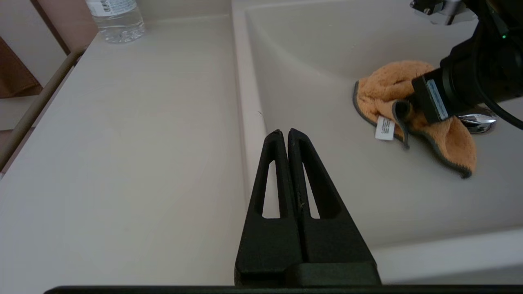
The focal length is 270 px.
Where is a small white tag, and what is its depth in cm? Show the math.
Pixel: (385, 125)
Opposite edges: (383, 139), (387, 118)
Size in pixels = √((387 − 383)² + (139 − 118)²) = 21 px
True size ≈ 2.7 cm
Distance from the camera = focal length × true size / size in pixels = 270 × 2.7 / 21 = 34.7 cm
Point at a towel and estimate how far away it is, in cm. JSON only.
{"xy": [384, 90], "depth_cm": 33.2}
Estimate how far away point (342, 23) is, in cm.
36.0
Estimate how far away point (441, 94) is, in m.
0.265
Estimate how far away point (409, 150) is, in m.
0.332
